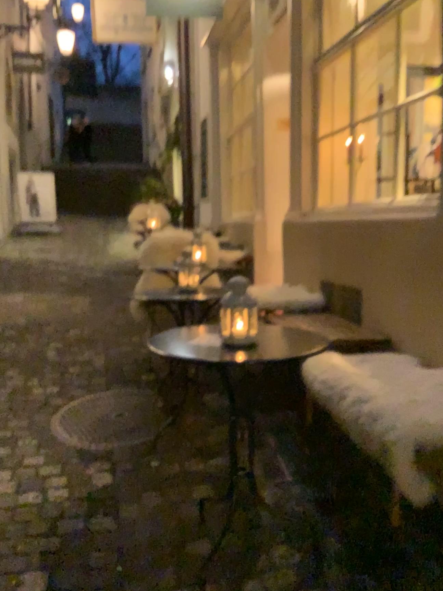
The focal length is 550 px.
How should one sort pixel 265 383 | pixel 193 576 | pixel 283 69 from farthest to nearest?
pixel 283 69 → pixel 265 383 → pixel 193 576

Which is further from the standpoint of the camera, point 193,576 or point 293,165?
point 293,165

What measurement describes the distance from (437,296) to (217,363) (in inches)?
37.3

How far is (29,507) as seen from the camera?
6.87 feet

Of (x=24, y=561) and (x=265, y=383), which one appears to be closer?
(x=24, y=561)

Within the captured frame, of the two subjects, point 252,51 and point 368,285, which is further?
point 252,51

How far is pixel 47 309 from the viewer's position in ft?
15.1

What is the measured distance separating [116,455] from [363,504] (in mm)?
1093

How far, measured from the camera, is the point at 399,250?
232cm

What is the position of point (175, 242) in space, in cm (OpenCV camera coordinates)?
(-30, -35, 357)

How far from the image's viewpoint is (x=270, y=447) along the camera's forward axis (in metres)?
2.47

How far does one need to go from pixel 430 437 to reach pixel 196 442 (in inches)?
52.5

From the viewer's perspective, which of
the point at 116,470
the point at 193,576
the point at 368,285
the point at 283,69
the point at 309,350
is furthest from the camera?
the point at 283,69

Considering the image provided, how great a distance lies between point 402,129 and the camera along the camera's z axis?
257 centimetres

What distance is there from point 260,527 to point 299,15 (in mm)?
3259

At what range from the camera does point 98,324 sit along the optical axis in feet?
14.2

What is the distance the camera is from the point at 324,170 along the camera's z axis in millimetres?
3574

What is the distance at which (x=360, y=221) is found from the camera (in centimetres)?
266

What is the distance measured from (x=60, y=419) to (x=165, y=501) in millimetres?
931

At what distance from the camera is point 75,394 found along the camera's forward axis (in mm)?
3130

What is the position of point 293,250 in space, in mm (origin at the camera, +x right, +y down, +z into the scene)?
(484, -304, 3666)

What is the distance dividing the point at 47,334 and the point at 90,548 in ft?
7.82

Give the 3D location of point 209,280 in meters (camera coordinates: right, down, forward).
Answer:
(-0.06, -0.07, 2.52)
